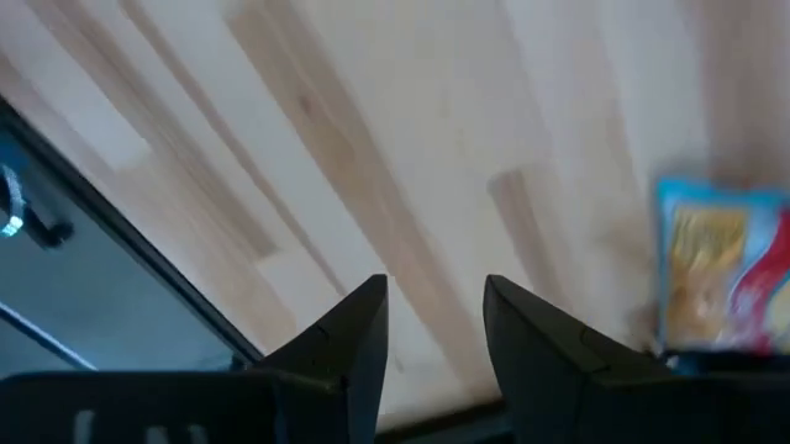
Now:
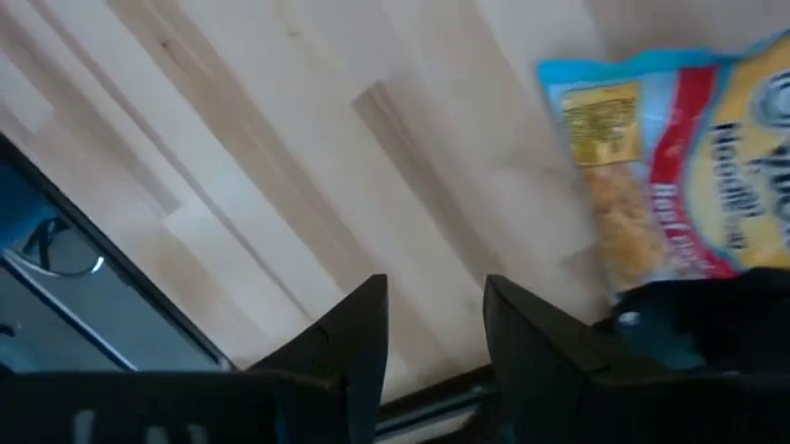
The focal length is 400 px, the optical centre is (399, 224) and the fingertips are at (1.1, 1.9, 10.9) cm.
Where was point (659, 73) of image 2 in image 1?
[764, 209]
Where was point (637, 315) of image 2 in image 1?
[678, 358]
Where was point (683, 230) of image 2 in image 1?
[751, 320]
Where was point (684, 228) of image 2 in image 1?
[753, 319]
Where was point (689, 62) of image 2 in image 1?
[787, 206]
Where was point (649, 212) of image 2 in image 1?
[728, 306]
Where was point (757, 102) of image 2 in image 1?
out of view
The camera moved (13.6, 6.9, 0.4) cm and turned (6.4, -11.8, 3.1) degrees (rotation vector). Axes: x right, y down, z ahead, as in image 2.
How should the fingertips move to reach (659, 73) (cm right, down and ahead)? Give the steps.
Match in image 1: (764, 209)
Lens distortion: small
Corrected for the turn = (764, 209) rotated by (-6.4, 11.8, -3.1) degrees = (952, 228)
Disparity in x = 952 - 659 = 293 px
Pixels from centre = 952 - 399 = 553 px
Depth = (focal length × move right - pixels from centre × move ahead) / disparity = (400 × 13.6 - 553 × 0.4) / 293 = (5440 - 221.2) / 293 = 5218.8 / 293 = 17.8 cm
Right of the camera ≈ 11.7 cm
Down from the camera ≈ -6.8 cm
From the fingertips = (right, down, depth) - fingertips = (11.7, -6.8, 17.8) - (1.1, 1.9, 10.9) = (10.6, -8.7, 6.9) cm
Between the fingers? no
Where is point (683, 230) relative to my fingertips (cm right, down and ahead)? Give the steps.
Match in image 1: (751, 320)
Lens distortion: small
Corrected for the turn = (751, 320) rotated by (-6.4, 11.8, -3.1) degrees = (960, 373)
Disparity in x = 960 - 683 = 277 px
Pixels from centre = 960 - 399 = 561 px
Depth = (focal length × move right - pixels from centre × move ahead) / disparity = (400 × 13.6 - 561 × 0.4) / 277 = (5440 - 224.4) / 277 = 5215.6 / 277 = 18.8 cm
Right of the camera ≈ 13.5 cm
Down from the camera ≈ 0.2 cm
From the fingertips = (right, down, depth) - fingertips = (13.5, 0.2, 18.8) - (1.1, 1.9, 10.9) = (12.4, -1.7, 7.9) cm
Between the fingers? no
